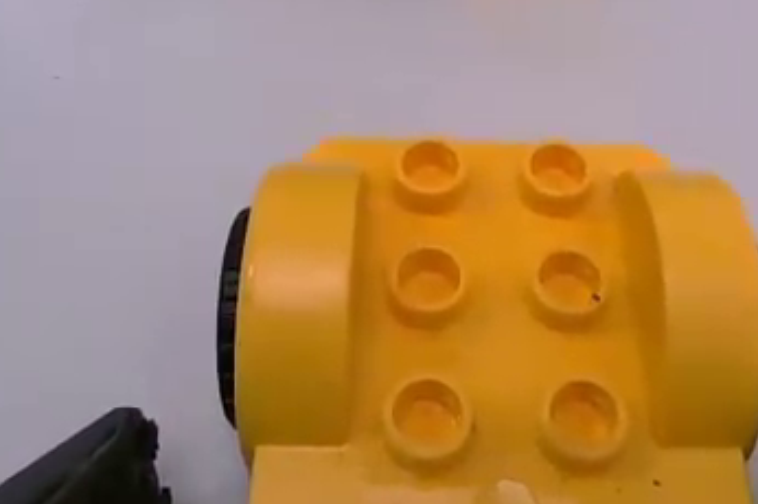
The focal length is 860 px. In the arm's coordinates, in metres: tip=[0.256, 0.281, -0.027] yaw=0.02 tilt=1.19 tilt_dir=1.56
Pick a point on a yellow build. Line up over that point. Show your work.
Yellow build: pixel (507, 345)
Where the gripper would land: (469, 452)
Error right in the image ~ 0.003 m
Error up in the image ~ 0.006 m
Image right, in the arm's axes = (cos(yaw), sin(yaw)) = (cos(0.02), sin(0.02)) = (1.000, 0.020)
Image up, in the arm's axes = (-sin(yaw), cos(yaw)) = (-0.020, 1.000)
Move = error right * image right + error up * image up = 0.003 * (1.000, 0.020) + 0.006 * (-0.020, 1.000) = (0.003, 0.006) m
Target = tip + move = (0.256, 0.281) + (0.003, 0.006) = (0.259, 0.287) m
Distance to move = sqrt(0.003**2 + 0.006**2) = 0.007 m
Lined up already (within 0.02 m)? 0.007 < 0.02, so yes
